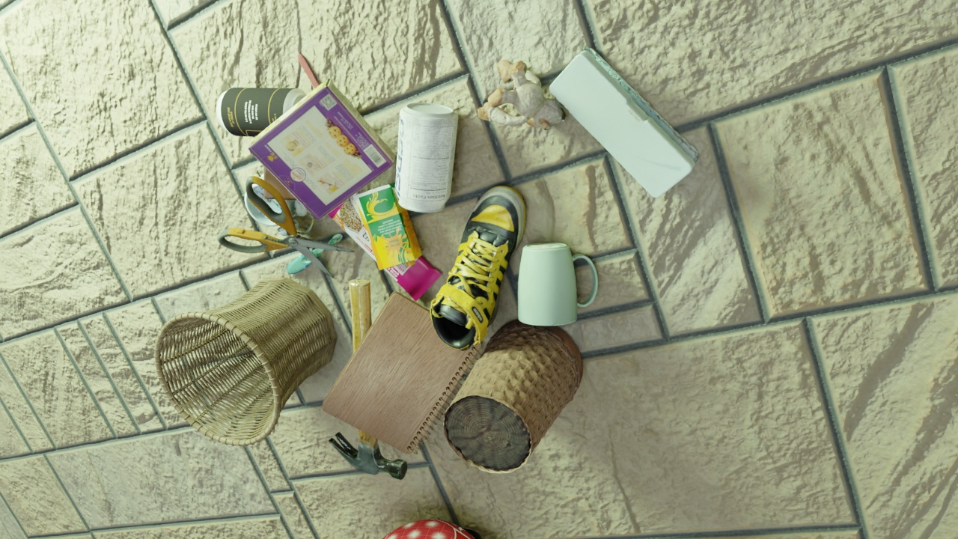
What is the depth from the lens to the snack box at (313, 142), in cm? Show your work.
Edge pixels: (288, 110), (356, 193)
Actual size across the view ≈ 15.1 cm
Size in the image = √((356 − 288)² + (193 − 110)²) = 107 px
Focal length ≈ 690 px
Depth = focal length × actual size ÷ size in the image = 690 × 15.1 ÷ 107 = 97.4 cm
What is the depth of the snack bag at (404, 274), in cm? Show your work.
Edge pixels: (342, 204), (429, 288)
Actual size across the view ≈ 18.6 cm
Size in the image = √((429 − 342)² + (288 − 204)²) = 121 px
Depth = focal length × actual size ÷ size in the image = 690 × 18.6 ÷ 121 = 106.1 cm
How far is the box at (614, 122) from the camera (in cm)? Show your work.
Edge pixels: (567, 64), (682, 179)
Actual size across the view ≈ 20.0 cm
Size in the image = √((682 − 567)² + (179 − 64)²) = 163 px
Depth = focal length × actual size ÷ size in the image = 690 × 20.0 ÷ 163 = 84.7 cm
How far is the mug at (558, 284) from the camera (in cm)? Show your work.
Edge pixels: (556, 242), (556, 326)
Actual size across the view ≈ 11.5 cm
Size in the image = 326 − 242 = 84 px
Depth = focal length × actual size ÷ size in the image = 690 × 11.5 ÷ 84 = 94.5 cm
